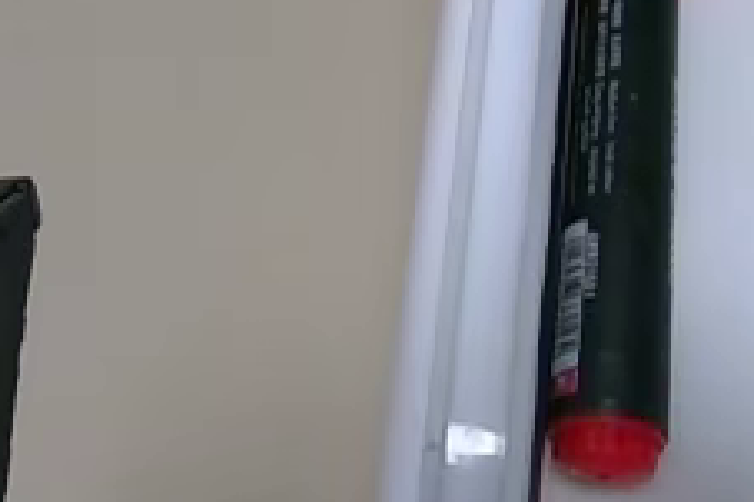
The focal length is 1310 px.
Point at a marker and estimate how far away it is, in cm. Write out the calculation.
Pixel: (609, 380)
Opposite edges: (561, 159), (667, 162)
Size in pixels = √((667 - 561)² + (162 - 159)²) = 106 px
Physical size ≈ 1.7 cm
Depth = focal length · physical size / size in pixels = 1310 · 1.7 / 106 = 21.0 cm
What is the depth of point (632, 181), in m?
0.212
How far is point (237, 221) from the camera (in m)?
0.249
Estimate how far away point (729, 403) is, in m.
0.201
